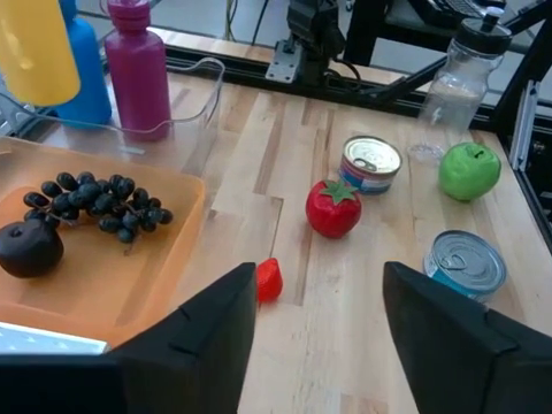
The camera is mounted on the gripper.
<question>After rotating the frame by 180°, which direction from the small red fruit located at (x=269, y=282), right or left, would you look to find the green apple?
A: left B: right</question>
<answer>A</answer>
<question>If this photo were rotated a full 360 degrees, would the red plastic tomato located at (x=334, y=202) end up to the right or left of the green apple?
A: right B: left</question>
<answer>B</answer>
